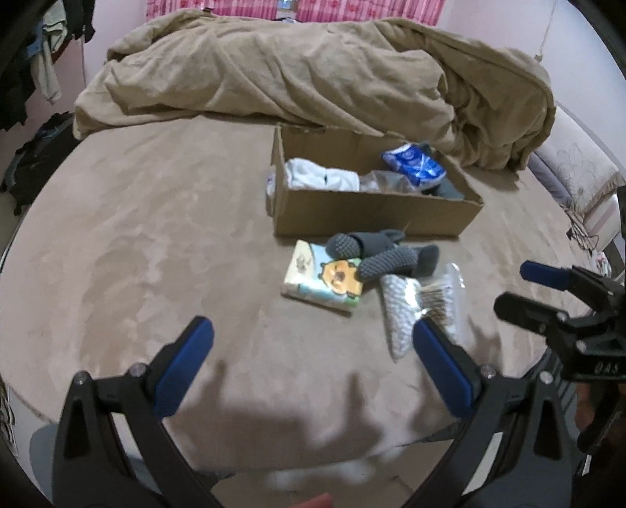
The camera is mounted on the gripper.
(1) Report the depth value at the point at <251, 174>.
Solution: roughly 29.1 cm
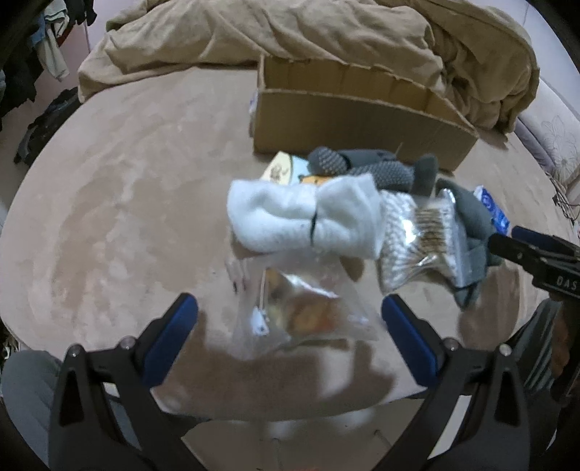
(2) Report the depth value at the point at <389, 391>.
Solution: roughly 12.0 cm
